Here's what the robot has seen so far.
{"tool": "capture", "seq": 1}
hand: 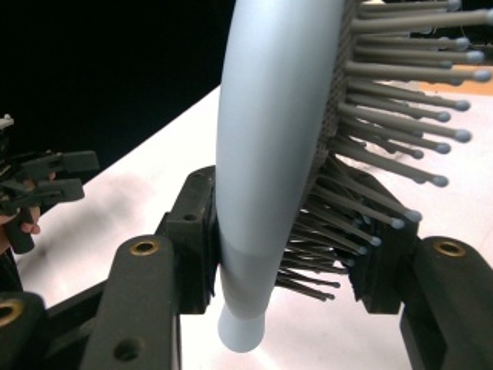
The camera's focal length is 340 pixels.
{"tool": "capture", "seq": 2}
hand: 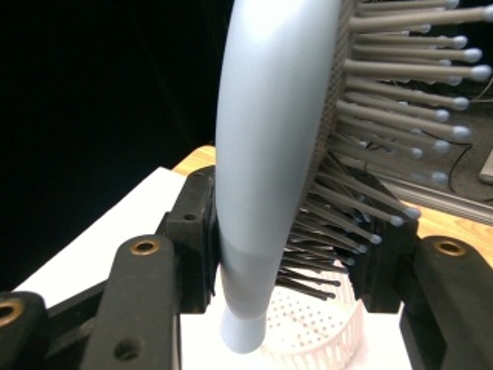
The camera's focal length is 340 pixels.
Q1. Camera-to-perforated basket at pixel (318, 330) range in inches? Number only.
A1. 12.2

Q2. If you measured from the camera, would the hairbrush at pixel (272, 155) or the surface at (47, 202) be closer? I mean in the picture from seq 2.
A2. hairbrush at pixel (272, 155)

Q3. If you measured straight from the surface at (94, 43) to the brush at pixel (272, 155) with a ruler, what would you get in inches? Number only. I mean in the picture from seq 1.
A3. 47.9

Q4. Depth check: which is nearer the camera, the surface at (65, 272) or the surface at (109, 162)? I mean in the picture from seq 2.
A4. surface at (65, 272)

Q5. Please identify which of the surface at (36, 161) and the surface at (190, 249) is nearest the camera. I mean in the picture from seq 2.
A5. surface at (190, 249)

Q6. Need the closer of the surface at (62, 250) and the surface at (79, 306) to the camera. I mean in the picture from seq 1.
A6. surface at (79, 306)

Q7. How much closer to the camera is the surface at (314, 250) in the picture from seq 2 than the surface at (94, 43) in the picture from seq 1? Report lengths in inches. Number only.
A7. 38.7

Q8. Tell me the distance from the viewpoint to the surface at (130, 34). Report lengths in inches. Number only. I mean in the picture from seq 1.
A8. 44.8

